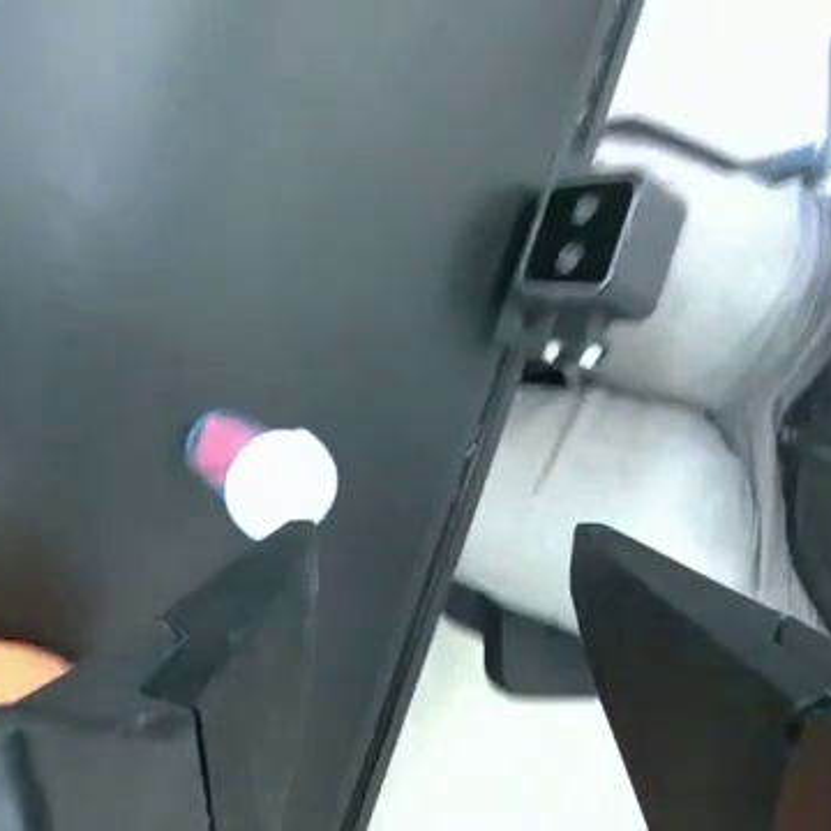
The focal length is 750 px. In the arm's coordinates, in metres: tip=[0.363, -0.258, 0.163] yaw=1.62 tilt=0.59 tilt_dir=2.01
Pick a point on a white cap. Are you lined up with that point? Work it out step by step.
White cap: pixel (259, 481)
Going straight down, the gripper lands at: (219, 453)
Gap right in the image ≈ 0.008 m
Gap up in the image ≈ -0.007 m
Image right, in the arm's axes = (cos(yaw), sin(yaw)) = (cos(1.62), sin(1.62)) = (-0.049, 0.999)
Image up, in the arm's axes = (-sin(yaw), cos(yaw)) = (-0.999, -0.049)
Move = gap right × image right + gap up × image up = 0.008 × (-0.049, 0.999) + (-0.007) × (-0.999, -0.049) = (0.007, 0.008) m
Goal = tip + move = (0.363, -0.258) + (0.007, 0.008) = (0.370, -0.250) m
Length of the move = √(0.007² + 0.008²) = 0.011 m
Lined up (within 0.02 m)? 0.011 < 0.02, so yes
